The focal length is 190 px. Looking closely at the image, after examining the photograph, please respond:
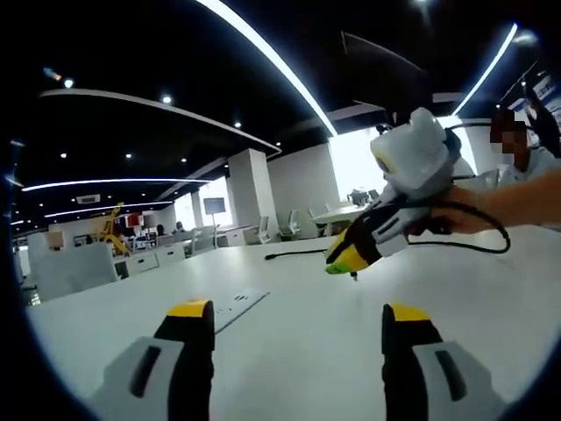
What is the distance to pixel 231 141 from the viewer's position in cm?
388.9

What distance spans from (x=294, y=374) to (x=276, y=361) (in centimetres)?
2.4

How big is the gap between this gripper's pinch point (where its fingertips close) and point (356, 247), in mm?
100

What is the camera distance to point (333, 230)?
2269 millimetres

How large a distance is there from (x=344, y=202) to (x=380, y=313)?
4.442 metres

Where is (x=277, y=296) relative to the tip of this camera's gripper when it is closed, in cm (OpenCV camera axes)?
(-2.4, 7.5, 14.4)

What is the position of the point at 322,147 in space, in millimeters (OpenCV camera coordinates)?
(734, -1806, 4694)

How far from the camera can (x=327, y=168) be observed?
4.704 metres

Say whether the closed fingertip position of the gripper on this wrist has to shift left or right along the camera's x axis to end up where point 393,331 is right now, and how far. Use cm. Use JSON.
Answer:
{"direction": "right", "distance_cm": 5.7}

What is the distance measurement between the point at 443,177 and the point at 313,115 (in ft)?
13.213

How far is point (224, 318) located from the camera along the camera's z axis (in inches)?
8.08

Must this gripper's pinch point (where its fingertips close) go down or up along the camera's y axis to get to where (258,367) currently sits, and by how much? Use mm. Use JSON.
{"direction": "down", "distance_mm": 79}

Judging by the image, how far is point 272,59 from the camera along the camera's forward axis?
145.8cm

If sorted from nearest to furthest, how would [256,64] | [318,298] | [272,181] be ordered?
1. [318,298]
2. [256,64]
3. [272,181]

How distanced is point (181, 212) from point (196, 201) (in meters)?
0.772

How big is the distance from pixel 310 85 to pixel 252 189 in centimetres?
257.7

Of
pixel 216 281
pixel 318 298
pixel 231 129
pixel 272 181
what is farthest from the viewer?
pixel 272 181

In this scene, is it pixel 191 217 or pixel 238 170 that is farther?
pixel 191 217

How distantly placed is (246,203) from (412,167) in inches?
170.48

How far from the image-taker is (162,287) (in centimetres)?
35.7

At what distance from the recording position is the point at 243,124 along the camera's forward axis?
131.35 inches

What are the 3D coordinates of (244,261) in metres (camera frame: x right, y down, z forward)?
(-0.157, 0.144, 0.549)

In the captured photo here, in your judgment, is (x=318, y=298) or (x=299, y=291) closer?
(x=318, y=298)

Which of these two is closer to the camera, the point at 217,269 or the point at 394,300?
the point at 394,300

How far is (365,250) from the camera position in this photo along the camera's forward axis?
0.187 m

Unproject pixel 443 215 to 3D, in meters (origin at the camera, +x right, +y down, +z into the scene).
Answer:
(0.153, 0.000, 0.146)

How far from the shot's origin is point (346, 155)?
4.399 metres
